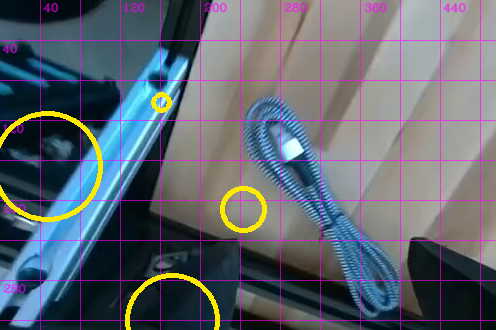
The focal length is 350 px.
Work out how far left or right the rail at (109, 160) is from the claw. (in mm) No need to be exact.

From here, 111 mm left.

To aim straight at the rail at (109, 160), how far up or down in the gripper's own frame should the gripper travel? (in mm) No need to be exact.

Nudge it 7 mm up.

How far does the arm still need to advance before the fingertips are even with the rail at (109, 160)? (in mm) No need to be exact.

81 mm from the fingertips.

